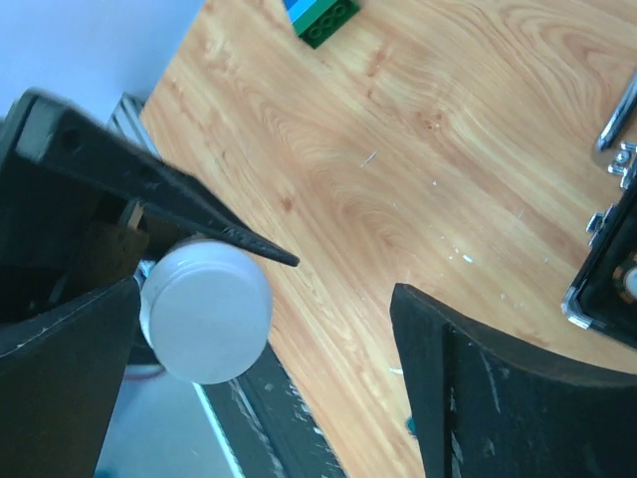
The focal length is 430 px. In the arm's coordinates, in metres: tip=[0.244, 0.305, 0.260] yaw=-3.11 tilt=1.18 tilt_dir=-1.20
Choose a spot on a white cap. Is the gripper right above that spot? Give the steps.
White cap: at (206, 298)
Spot straight below the gripper: (263, 288)
Offset right in the image ~ -0.008 m
Offset up in the image ~ -0.004 m
Image right, in the arm's axes = (cos(yaw), sin(yaw)) = (cos(-3.11), sin(-3.11)) = (-1.000, -0.032)
Image up, in the arm's axes = (-sin(yaw), cos(yaw)) = (0.032, -1.000)
Move = offset right * image right + offset up * image up = -0.008 * (-1.000, -0.032) + (-0.004) * (0.032, -1.000) = (0.008, 0.004) m
New position = tip + move = (0.244, 0.305) + (0.008, 0.004) = (0.252, 0.309) m
Length of the move = sqrt(0.008**2 + 0.004**2) = 0.009 m
Lined up (within 0.02 m)? 0.009 < 0.02, so yes
